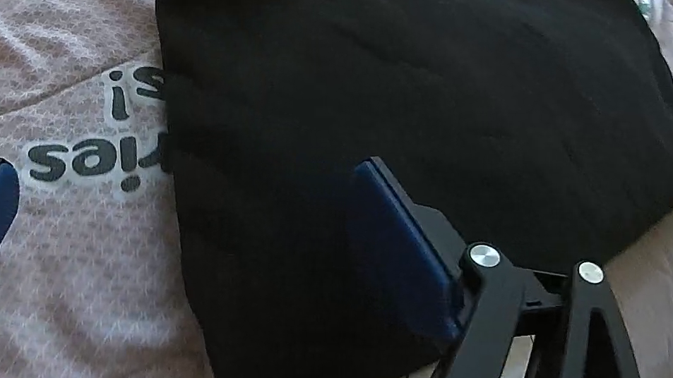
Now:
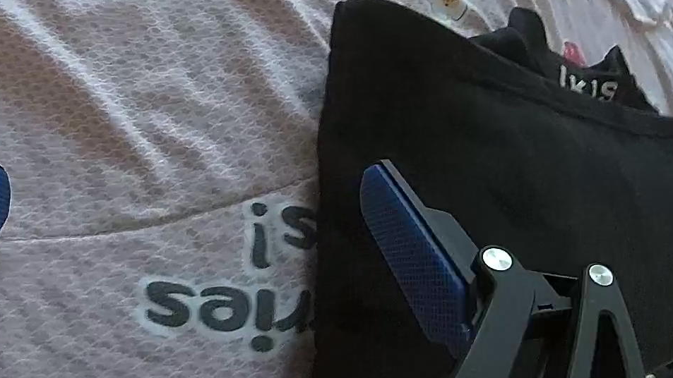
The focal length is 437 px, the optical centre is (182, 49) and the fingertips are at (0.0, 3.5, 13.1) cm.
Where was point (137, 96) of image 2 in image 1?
[16, 16]
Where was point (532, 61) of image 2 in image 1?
out of view
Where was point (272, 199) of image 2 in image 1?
[126, 66]
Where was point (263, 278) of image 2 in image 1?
[124, 128]
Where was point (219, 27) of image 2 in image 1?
out of view
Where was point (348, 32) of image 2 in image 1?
out of view
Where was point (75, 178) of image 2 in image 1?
out of view
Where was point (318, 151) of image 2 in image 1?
[157, 23]
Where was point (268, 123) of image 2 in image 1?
[118, 12]
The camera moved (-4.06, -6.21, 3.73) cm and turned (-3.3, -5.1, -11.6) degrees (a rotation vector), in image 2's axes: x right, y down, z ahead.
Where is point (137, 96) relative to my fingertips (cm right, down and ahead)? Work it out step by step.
In image 1: (16, 16)
Lens distortion: small
Corrected for the turn = (16, 16) rotated by (3.3, 5.1, 11.6) degrees = (70, -36)
Parallax in y = -36 - 96 = -132 px
Pixels from centre = -36 - 49 = -85 px
Depth = (focal length × move down - pixels from centre × move ahead) / parallax = (437 × (-6.21) - (-85) × 3.73) / (-132) = (-2713.77 - (-317.05)) / (-132) = -2396.72 / (-132) = 18.2 cm
Right of the camera = (x - centre x) × depth / focal length = (137 - 182) × 18.2 / 437 = -1.9 cm
Down from the camera = (y - centre y) × depth / focal length = (96 - 49) × 18.2 / 437 = 2.0 cm
Offset = (right, down, depth) - fingertips = (-1.9, 2.0, 18.2) - (0.0, 3.5, 13.1) = (-1.9, -1.5, 5.1) cm
Is that point where the fingertips would close? no
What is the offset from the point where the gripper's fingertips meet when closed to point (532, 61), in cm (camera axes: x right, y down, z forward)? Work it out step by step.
In image 1: out of view, so can't triangulate
Depth by eye ≈ 19.1 cm
Right of the camera ≈ 20.1 cm
Down from the camera ≈ 0.7 cm
Offset = (right, down, depth) - fingertips = (20.1, 0.7, 19.1) - (0.0, 3.5, 13.1) = (20.1, -2.8, 6.0) cm
Is that point where the fingertips would close? no
